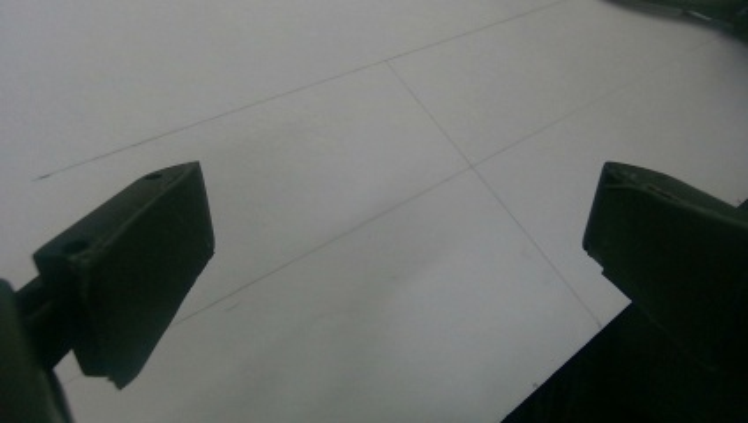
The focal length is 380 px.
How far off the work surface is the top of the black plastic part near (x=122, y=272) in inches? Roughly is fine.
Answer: Its top is 4 in up.
